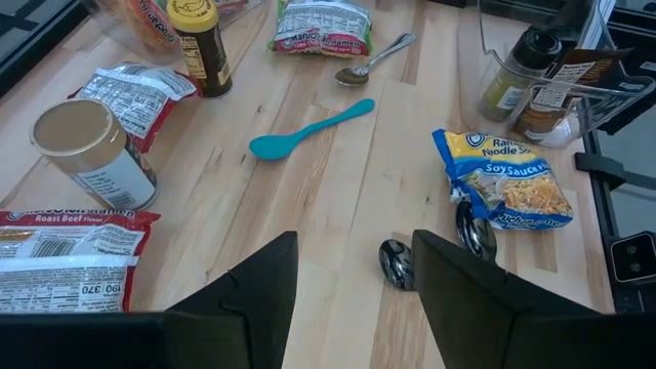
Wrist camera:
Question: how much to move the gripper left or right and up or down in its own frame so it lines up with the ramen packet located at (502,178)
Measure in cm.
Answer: 17 cm right and 5 cm down

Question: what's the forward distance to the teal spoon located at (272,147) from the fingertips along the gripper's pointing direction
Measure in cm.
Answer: 28 cm

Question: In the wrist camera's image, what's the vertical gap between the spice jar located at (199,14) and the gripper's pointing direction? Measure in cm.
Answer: 11 cm up

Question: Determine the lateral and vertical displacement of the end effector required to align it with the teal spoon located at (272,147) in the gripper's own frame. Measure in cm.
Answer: 8 cm left and 3 cm down

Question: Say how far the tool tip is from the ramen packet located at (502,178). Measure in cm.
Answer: 29 cm

